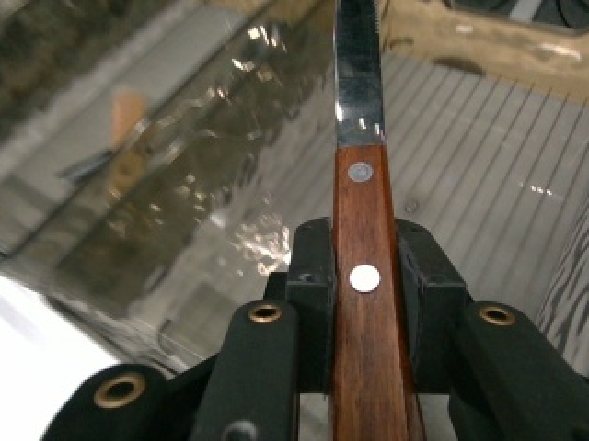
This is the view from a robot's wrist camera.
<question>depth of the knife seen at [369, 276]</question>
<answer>Maybe 8.1cm.</answer>
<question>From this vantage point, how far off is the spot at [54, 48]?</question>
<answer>I'd say 28.6cm.</answer>
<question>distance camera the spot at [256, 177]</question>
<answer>About 23.7cm.</answer>
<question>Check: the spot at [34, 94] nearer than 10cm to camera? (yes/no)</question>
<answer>No</answer>
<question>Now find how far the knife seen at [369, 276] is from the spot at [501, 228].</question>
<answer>14.6cm or so.</answer>
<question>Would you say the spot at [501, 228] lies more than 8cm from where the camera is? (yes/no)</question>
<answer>Yes</answer>
